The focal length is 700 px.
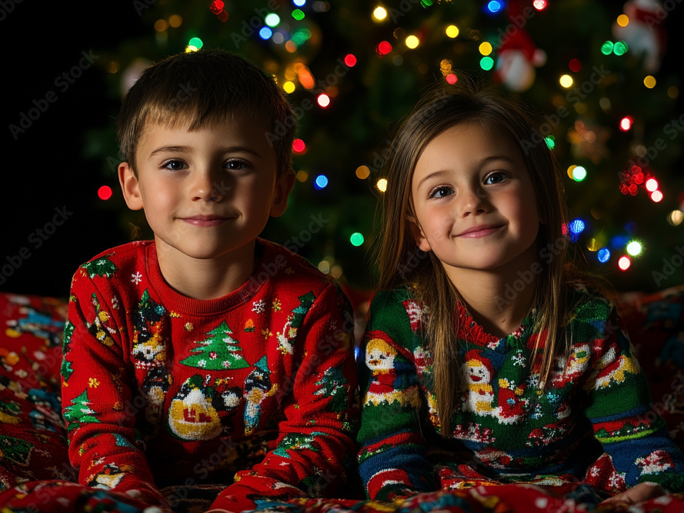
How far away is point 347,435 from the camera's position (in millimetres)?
1183

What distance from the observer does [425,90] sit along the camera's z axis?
6.24 feet

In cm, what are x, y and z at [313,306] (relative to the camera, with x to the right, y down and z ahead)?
(-5, 9, 120)

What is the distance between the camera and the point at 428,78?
6.49 feet

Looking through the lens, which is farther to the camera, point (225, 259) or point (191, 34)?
point (191, 34)

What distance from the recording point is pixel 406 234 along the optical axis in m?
1.27

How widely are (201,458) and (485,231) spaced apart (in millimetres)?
620

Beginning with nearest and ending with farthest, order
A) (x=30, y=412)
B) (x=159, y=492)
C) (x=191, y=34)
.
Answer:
1. (x=159, y=492)
2. (x=30, y=412)
3. (x=191, y=34)

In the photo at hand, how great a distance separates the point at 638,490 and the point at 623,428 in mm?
182

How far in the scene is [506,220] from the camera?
110 cm

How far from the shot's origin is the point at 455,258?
1132mm

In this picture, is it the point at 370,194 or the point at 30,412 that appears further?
the point at 370,194

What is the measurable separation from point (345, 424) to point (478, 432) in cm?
23

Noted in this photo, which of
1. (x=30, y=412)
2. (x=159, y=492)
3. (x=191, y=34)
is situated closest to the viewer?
(x=159, y=492)

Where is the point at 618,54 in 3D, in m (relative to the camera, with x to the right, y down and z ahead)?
(0.85, -0.62, 2.15)

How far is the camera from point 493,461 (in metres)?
1.21

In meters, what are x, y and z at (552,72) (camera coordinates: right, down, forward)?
(0.64, -0.56, 2.13)

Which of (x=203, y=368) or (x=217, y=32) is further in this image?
(x=217, y=32)

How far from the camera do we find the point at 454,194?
1.13 m

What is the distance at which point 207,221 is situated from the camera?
1.09 meters

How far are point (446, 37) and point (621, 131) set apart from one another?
0.70 meters

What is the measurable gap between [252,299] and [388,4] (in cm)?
115

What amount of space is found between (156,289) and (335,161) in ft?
3.15
